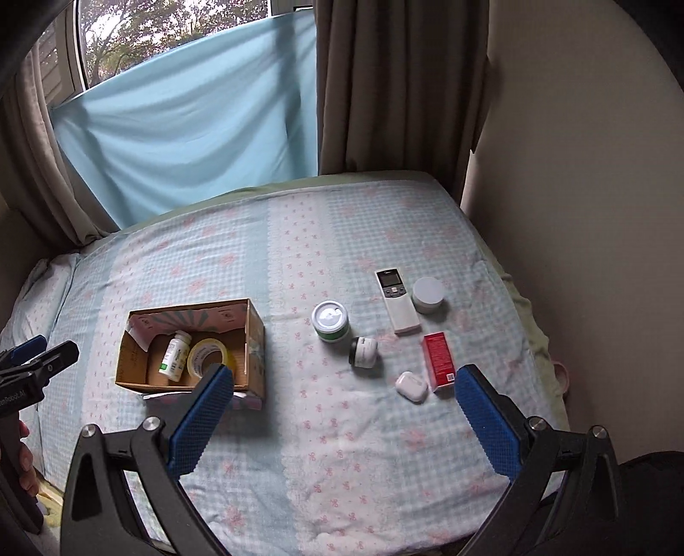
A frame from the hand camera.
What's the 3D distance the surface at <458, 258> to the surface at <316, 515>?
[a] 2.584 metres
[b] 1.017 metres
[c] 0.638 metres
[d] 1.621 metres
c

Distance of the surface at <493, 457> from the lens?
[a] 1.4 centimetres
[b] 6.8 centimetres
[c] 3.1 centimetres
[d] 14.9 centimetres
b

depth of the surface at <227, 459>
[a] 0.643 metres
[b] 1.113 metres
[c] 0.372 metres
c

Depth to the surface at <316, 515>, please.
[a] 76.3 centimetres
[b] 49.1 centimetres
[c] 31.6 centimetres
c

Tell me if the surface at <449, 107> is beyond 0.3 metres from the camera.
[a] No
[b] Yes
b

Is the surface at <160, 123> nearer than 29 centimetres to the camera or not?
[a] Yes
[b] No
b

